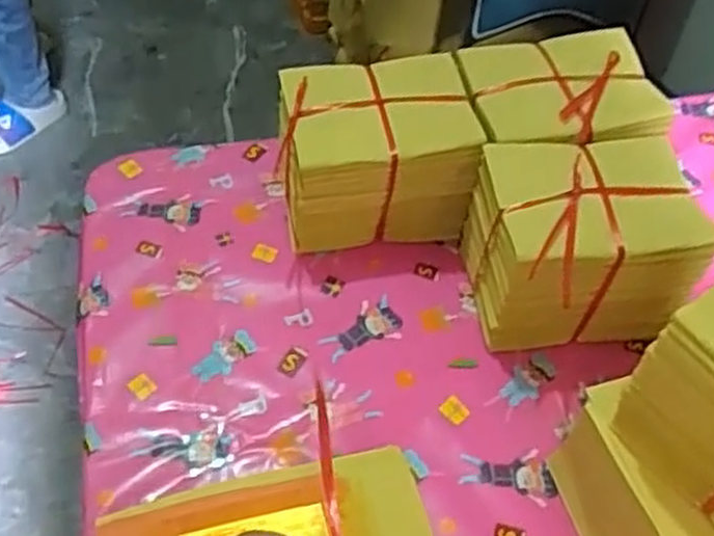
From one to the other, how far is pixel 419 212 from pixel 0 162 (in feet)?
4.464

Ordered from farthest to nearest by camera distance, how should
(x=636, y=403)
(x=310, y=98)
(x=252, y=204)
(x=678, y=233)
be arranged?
(x=252, y=204), (x=310, y=98), (x=678, y=233), (x=636, y=403)

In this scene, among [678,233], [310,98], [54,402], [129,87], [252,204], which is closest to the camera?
[678,233]

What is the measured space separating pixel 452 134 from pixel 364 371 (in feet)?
0.684

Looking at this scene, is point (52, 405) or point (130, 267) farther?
point (52, 405)

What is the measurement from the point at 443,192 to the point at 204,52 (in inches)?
53.10

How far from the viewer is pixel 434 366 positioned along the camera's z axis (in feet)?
2.306

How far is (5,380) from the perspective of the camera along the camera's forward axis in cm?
147.0

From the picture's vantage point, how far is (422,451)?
2.157 feet

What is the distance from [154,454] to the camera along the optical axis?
0.641 m

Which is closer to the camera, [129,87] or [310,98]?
[310,98]

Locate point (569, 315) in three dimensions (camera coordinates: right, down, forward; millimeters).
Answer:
(173, 39, 689)

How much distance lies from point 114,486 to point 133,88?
1457mm

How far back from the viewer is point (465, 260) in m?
0.768

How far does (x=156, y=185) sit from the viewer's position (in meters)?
0.806

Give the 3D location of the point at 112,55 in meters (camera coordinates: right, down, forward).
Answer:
(-0.578, -0.503, 1.938)

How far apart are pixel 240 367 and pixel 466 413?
0.623ft

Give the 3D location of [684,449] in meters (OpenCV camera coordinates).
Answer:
(0.192, 0.106, 0.498)

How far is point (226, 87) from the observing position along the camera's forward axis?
1836mm

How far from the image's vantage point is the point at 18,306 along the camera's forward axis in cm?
156.2

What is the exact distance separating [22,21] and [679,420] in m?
1.527

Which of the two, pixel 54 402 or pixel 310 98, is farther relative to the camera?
pixel 54 402

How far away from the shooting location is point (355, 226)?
741 millimetres
